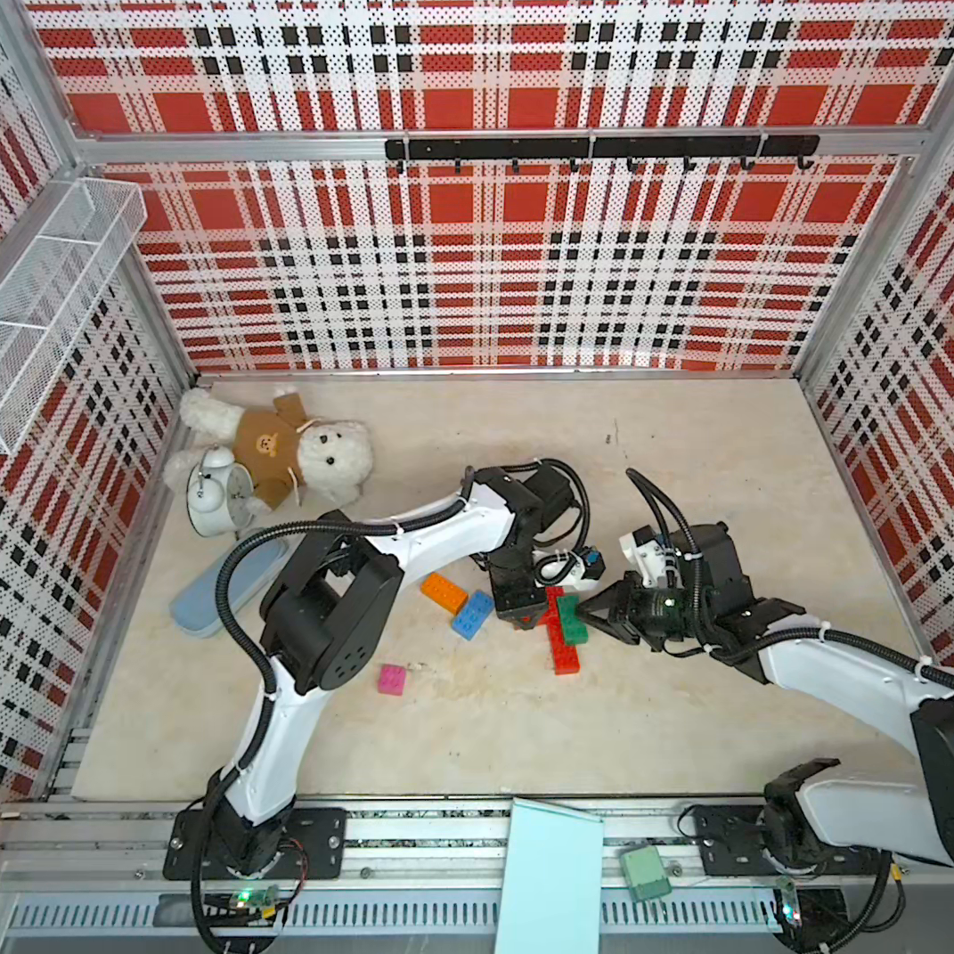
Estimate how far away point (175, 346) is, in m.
1.20
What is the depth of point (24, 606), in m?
0.83
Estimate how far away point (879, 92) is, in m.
0.87
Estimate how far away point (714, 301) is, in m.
1.16
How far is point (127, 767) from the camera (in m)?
0.80
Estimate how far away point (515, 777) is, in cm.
80.2
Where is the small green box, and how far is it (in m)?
(645, 873), 0.713 m
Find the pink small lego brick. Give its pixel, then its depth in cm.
(393, 680), 85.8 cm
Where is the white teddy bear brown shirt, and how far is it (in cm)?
(289, 454), 102.1 cm
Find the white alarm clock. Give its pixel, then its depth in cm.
(220, 498), 93.1 cm
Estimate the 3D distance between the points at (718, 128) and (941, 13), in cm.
27.5
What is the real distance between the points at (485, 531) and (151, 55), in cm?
74.1
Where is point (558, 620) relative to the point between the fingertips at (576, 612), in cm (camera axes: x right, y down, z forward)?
-2.0, 2.1, 3.7
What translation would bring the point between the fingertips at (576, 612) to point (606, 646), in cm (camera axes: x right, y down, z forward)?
4.8, 5.9, 4.6
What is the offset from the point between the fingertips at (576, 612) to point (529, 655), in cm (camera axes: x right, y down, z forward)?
-5.8, 6.8, 3.7
